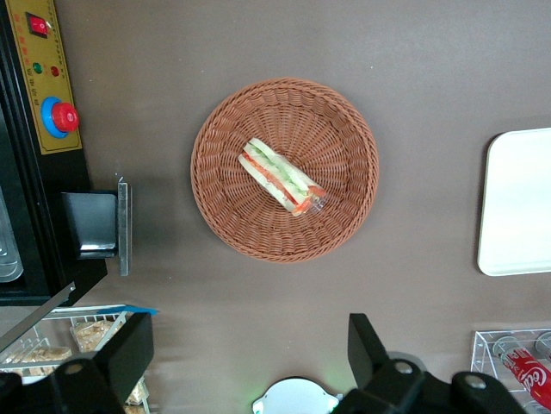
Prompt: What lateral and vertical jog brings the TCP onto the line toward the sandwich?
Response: Just 22 millimeters to the right and 48 millimeters up.

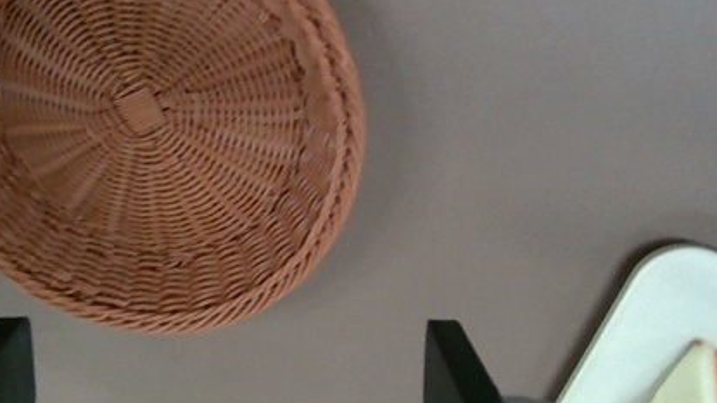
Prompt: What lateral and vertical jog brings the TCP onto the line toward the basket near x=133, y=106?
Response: Just 86 millimeters to the left and 10 millimeters up.

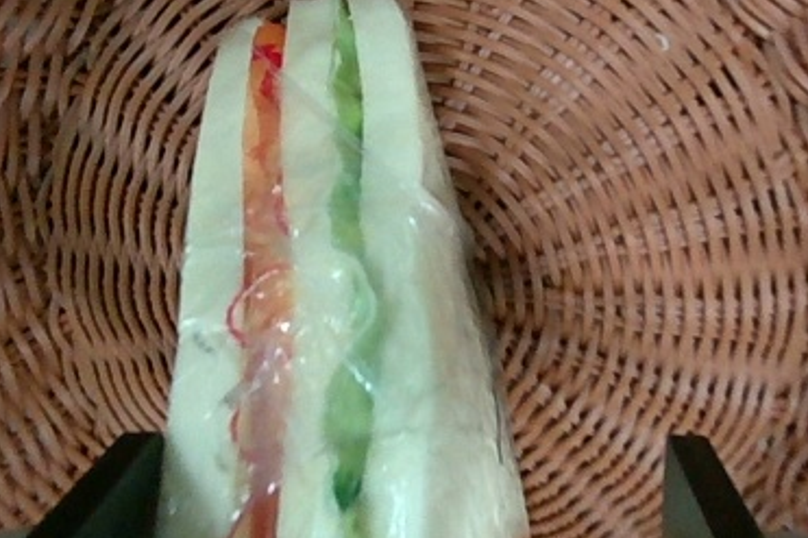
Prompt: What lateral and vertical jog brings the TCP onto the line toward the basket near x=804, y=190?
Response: Just 92 millimeters to the right and 40 millimeters up.

